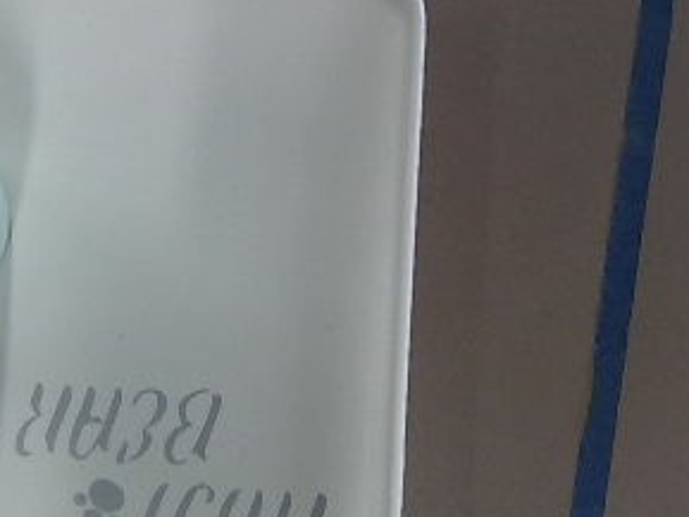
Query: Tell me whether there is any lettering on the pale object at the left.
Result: Yes, there is grey lettering on it.
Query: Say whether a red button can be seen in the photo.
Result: No, there is no red button in view.
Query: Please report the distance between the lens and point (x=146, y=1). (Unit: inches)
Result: Approximately 13.8 inches
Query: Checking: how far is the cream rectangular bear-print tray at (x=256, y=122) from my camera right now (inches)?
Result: Approximately 13.7 inches
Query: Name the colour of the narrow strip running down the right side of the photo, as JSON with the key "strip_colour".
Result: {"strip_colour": "blue"}
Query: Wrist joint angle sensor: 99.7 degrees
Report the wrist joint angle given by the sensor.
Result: The wrist joint angle is 99.7 degrees.
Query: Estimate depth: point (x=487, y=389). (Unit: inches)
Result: Approximately 13.6 inches
